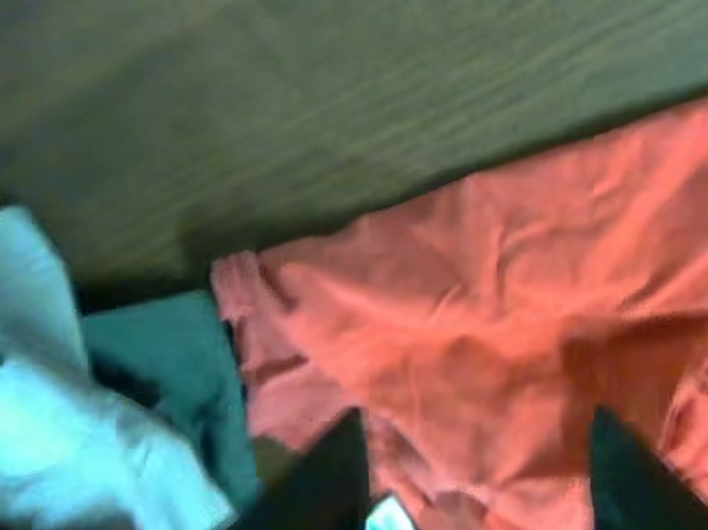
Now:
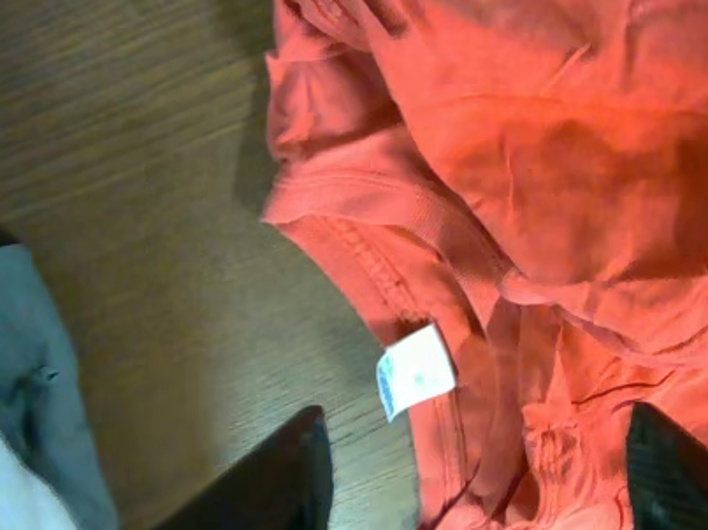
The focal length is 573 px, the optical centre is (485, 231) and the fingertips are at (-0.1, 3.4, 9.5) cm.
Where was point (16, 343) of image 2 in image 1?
[201, 378]
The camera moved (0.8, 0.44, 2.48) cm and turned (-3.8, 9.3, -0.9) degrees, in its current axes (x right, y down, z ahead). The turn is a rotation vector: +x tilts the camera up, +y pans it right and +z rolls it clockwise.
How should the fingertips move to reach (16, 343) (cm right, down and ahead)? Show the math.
Same point in image 1: (201, 378)
Lens distortion: small
With the camera's turn undone = (201, 378) rotated by (3.8, -9.3, 0.9) degrees = (77, 345)
Disparity in x = 77 - 16 = 61 px
Pixels from centre = 77 - 485 = -408 px
Depth = (focal length × move right - pixels from centre × move ahead) / disparity = (573 × 0.8 - (-408) × 2.48) / 61 = (458.4 - (-1011.84)) / 61 = 1470.24 / 61 = 24.1 cm
Right of the camera ≈ -20.0 cm
Down from the camera ≈ 4.8 cm
From the fingertips = (right, down, depth) - fingertips = (-20.0, 4.8, 24.1) - (-0.1, 3.4, 9.5) = (-19.9, 1.4, 14.6) cm
Is that point where the fingertips would close? no
